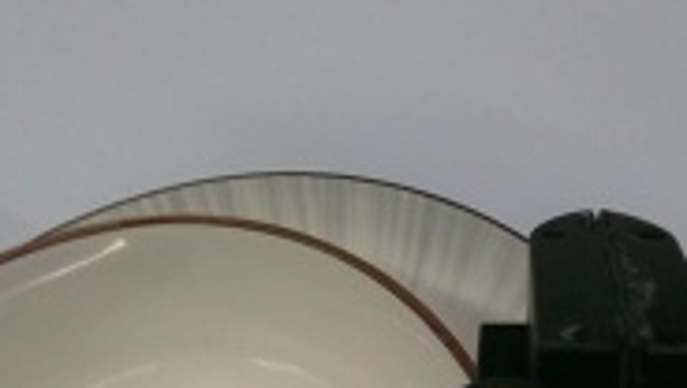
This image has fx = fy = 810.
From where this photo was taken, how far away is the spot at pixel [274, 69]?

Approximately 10.3 inches.

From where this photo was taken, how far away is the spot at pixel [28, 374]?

Approximately 5.7 inches.

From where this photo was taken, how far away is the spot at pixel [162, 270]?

Approximately 5.6 inches.

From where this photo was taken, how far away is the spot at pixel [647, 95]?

Approximately 9.3 inches.

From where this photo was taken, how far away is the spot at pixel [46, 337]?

Approximately 5.6 inches.

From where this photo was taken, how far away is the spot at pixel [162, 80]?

Approximately 10.4 inches.

